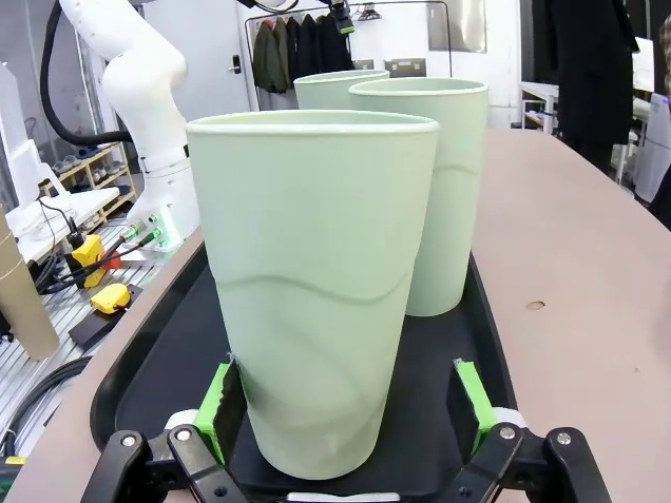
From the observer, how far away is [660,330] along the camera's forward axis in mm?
218

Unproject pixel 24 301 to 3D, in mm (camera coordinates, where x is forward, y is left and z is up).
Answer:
(431, 462, -69)

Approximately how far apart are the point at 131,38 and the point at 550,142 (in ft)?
2.634

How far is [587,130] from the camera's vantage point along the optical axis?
62.63 inches

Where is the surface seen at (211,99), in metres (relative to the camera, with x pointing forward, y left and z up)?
(3.836, 1.359, 1.676)

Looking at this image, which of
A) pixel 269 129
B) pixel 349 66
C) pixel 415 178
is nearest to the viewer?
pixel 269 129

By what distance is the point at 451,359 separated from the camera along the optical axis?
0.765ft

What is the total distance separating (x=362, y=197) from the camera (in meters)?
0.097

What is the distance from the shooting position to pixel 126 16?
51.7cm

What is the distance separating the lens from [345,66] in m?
3.408

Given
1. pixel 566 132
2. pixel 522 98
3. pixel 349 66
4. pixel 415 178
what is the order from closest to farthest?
1. pixel 415 178
2. pixel 566 132
3. pixel 522 98
4. pixel 349 66

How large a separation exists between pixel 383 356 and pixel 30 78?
348.6 cm

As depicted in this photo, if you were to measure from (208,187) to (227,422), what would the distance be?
7.5 centimetres

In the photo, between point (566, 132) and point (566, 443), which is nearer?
point (566, 443)

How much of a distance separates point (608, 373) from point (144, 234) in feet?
2.444

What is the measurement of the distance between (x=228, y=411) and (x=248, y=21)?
4.205 meters

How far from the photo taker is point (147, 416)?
212 mm

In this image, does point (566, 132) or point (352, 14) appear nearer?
point (566, 132)

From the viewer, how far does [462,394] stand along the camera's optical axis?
0.115 metres

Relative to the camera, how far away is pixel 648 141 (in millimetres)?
2032

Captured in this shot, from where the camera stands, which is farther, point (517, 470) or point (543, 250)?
point (543, 250)

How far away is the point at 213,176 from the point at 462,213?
174 millimetres

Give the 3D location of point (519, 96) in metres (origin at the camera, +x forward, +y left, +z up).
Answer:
(3.344, -1.853, 1.582)
